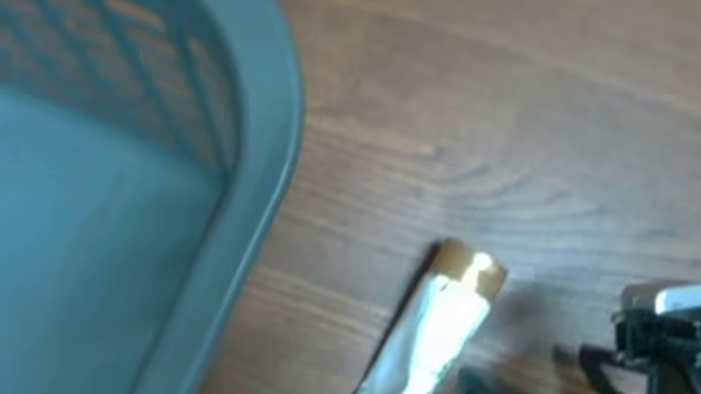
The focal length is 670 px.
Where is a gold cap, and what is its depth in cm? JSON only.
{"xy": [469, 265], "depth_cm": 42.5}
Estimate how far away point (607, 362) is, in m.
0.436
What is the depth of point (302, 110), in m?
0.195
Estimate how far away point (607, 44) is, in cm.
50.8
